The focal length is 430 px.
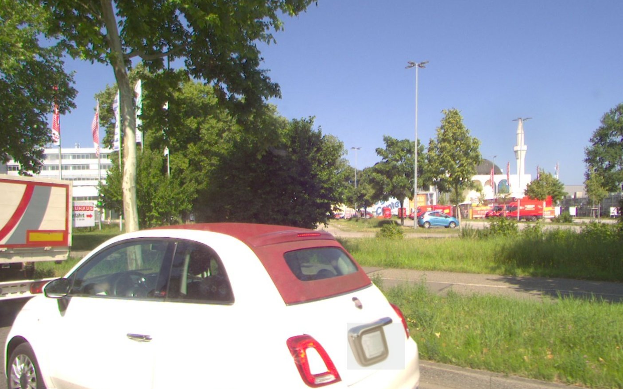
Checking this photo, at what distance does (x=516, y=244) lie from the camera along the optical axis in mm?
12502

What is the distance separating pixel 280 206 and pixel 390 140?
22838mm

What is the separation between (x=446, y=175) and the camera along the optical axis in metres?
21.4

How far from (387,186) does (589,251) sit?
2476 centimetres

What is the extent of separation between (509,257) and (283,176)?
8.12 meters

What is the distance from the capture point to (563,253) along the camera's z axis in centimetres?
1181

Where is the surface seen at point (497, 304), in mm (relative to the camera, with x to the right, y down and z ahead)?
(2946, 1675, 6738)

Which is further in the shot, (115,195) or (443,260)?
(115,195)

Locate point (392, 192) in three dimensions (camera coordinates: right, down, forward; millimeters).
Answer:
(6949, -121, 36969)

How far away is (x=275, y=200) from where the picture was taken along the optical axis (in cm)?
1648

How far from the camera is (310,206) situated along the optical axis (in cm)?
1712

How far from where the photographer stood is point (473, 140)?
70.0 feet

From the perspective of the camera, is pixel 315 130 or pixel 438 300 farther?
pixel 315 130

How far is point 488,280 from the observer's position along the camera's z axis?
10233 mm

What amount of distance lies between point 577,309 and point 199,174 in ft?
85.4

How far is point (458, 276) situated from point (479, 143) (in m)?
11.9

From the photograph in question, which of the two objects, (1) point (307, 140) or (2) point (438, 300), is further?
(1) point (307, 140)

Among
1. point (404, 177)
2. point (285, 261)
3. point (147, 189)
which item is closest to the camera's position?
point (285, 261)

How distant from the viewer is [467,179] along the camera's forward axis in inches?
820

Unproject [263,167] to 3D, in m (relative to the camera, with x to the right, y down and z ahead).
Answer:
(-1.70, -0.90, 15.61)

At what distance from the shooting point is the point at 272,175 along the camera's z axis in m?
16.4

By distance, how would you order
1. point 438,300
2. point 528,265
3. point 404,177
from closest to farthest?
point 438,300 < point 528,265 < point 404,177

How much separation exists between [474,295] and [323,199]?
9695mm
